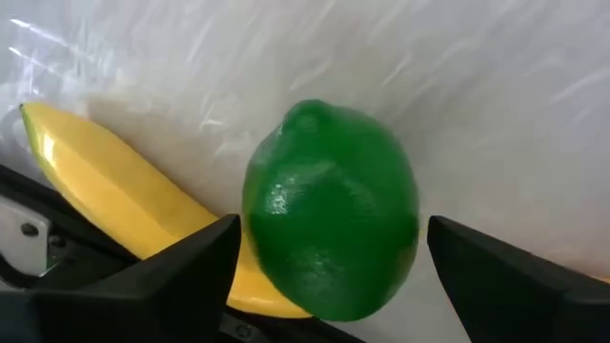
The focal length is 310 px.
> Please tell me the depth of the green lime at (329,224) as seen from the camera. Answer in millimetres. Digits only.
97
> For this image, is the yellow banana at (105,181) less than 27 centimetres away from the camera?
Yes
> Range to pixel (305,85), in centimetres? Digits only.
13.4
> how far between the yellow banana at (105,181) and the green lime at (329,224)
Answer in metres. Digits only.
0.107
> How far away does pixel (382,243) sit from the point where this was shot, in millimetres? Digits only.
98
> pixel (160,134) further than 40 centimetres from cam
No
